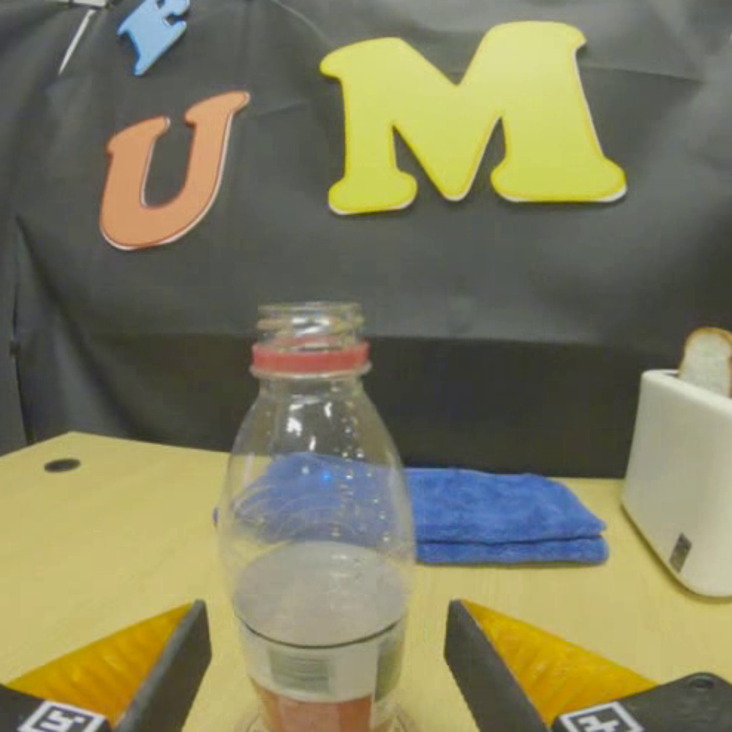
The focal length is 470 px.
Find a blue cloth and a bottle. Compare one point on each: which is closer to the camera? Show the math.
Blue cloth: pixel (489, 516), depth ≈ 38.6 cm
Bottle: pixel (311, 508), depth ≈ 11.3 cm
Depths: 11.3 < 38.6
Closer to the camera: bottle
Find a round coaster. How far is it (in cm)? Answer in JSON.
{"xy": [252, 731], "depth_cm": 18.7}
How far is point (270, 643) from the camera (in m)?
0.117
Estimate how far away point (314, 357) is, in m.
0.115
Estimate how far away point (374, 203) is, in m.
0.509
